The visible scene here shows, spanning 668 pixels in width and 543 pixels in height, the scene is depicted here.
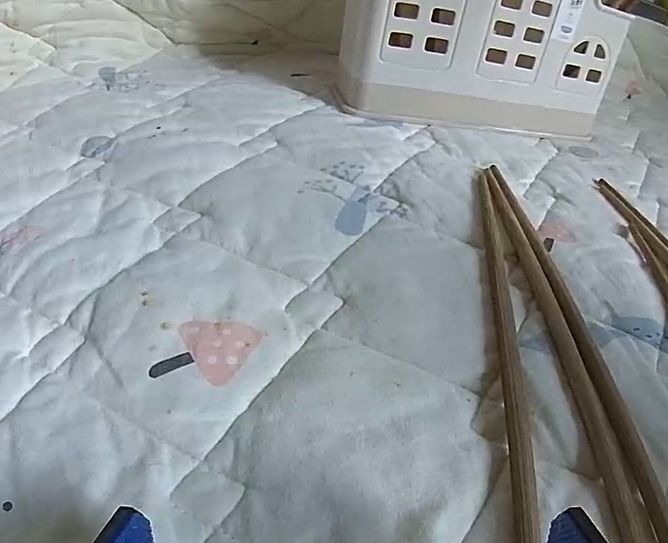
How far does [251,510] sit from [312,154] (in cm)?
19.2

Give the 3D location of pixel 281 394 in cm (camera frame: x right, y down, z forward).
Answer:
(-1.6, 3.7, 15.9)

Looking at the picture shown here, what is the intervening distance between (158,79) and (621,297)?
316mm

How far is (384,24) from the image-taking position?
29.3 cm

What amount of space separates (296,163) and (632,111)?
378 mm

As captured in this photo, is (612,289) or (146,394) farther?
(612,289)

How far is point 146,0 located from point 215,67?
0.266 feet

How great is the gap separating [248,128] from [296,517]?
22.4 cm

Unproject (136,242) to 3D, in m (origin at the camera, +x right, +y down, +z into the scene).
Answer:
(-0.079, -0.014, 0.208)

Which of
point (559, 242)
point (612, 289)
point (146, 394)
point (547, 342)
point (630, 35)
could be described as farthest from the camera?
point (630, 35)

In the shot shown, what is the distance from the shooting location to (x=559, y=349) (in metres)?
0.187

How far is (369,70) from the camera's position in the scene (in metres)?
0.312

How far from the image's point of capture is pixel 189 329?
0.175 meters

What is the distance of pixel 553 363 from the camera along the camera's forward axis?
18.3 centimetres

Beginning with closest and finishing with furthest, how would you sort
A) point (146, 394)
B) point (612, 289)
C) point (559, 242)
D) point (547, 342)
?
point (146, 394)
point (547, 342)
point (612, 289)
point (559, 242)

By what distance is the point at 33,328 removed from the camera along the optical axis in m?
0.168

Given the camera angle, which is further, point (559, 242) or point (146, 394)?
point (559, 242)

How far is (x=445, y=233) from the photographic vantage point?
0.237 m

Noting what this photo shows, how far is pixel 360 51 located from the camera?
30.7cm

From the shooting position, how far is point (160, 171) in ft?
0.823

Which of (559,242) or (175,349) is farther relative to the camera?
(559,242)

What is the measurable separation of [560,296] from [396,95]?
173 millimetres

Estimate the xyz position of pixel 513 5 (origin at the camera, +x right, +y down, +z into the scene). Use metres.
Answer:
(0.105, -0.166, 0.286)
